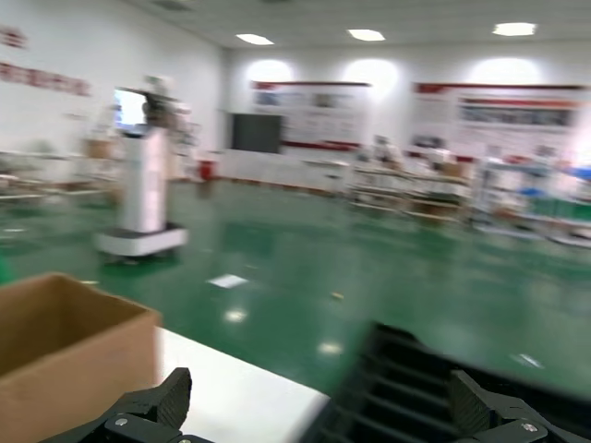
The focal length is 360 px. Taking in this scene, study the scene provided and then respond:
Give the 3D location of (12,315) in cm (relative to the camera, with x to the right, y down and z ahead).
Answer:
(-43.1, 13.9, 54.1)

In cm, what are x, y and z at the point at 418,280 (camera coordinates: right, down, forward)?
(111.1, 51.7, 331.0)

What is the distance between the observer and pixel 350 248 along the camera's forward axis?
408.8 cm

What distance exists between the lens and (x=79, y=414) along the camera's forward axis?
403 millimetres

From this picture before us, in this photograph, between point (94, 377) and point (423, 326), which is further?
point (423, 326)

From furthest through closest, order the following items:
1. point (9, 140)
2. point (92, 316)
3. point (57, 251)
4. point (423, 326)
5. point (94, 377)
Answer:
point (9, 140) → point (57, 251) → point (423, 326) → point (92, 316) → point (94, 377)

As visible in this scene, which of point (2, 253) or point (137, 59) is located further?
point (137, 59)

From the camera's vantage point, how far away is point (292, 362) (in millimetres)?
1941

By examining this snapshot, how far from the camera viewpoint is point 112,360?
1.411 feet

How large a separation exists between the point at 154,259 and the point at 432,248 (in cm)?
310.2

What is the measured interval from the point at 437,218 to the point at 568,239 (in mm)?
1790

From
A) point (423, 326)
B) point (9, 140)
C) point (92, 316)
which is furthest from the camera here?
point (9, 140)

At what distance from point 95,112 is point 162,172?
3.680 metres

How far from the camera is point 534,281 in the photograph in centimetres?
349.1

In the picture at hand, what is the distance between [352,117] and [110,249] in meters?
5.212

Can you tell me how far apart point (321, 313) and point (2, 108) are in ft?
17.357

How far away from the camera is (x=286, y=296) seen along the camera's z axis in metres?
2.751

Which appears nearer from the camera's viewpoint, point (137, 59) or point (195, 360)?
point (195, 360)

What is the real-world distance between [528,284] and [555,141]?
329.0 cm

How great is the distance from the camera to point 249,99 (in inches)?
301.19

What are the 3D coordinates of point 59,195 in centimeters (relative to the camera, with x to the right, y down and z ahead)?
(-355.5, -42.7, 535.5)

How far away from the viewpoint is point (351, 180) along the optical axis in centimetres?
655.8

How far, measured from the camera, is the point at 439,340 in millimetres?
2293
